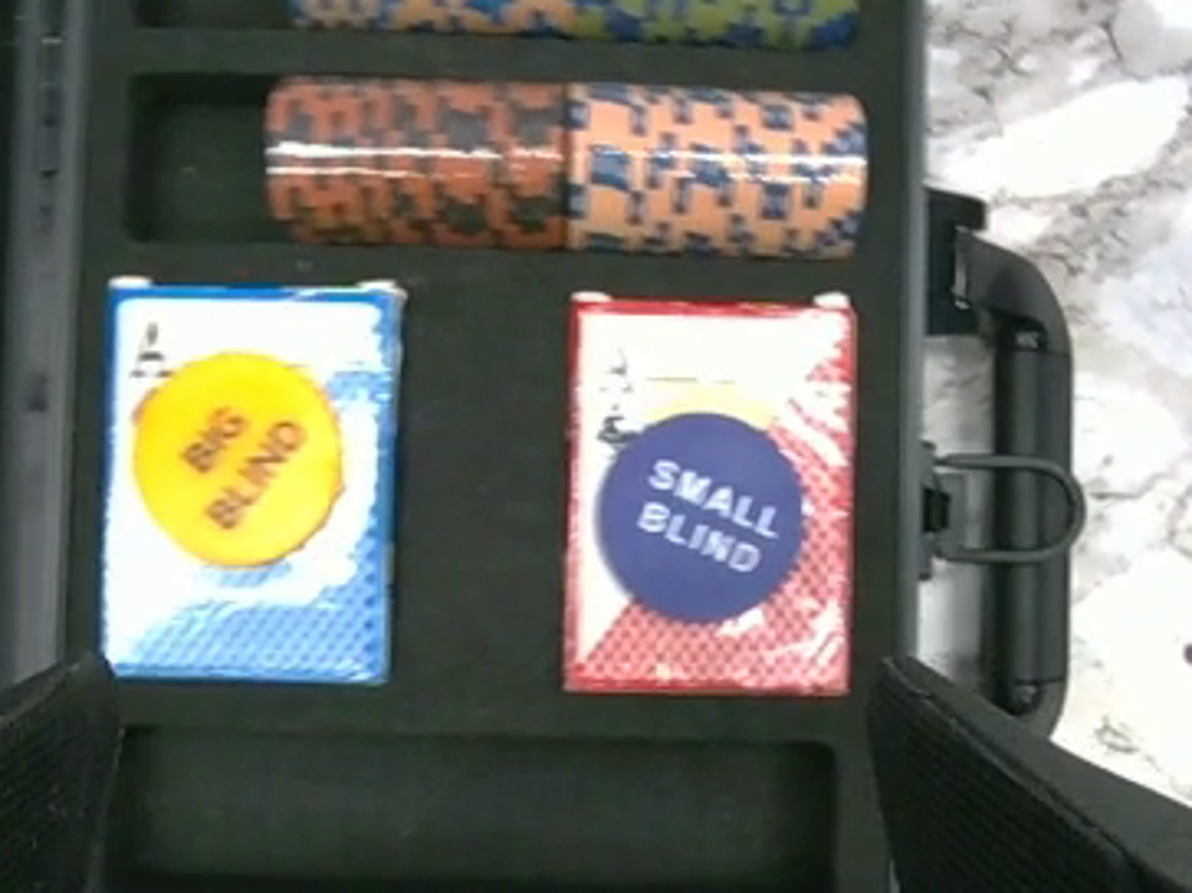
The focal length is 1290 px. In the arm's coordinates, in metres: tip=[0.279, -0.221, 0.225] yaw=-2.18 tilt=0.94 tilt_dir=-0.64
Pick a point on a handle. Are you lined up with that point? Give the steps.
Handle: pixel (993, 293)
Going straight down, the gripper lands at: (491, 641)
Gap right in the image: about 0.128 m
Gap up in the image: about 0.088 m
Image right, in the arm's axes = (cos(yaw), sin(yaw)) = (cos(-2.18), sin(-2.18)) = (-0.572, -0.820)
Image up, in the arm's axes = (-sin(yaw), cos(yaw)) = (0.820, -0.572)
Move = gap right * image right + gap up * image up = 0.128 * (-0.572, -0.820) + 0.088 * (0.820, -0.572) = (-0.001, -0.155) m
Goal = tip + move = (0.279, -0.221) + (-0.001, -0.155) = (0.278, -0.376) m
Length of the move = sqrt((-0.001)^2 + (-0.155)^2) = 0.155 m
Lined up (within 0.02 m)? 0.155 >= 0.02, so no
